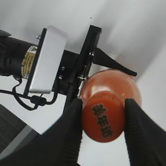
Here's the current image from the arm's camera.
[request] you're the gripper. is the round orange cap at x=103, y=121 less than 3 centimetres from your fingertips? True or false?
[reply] True
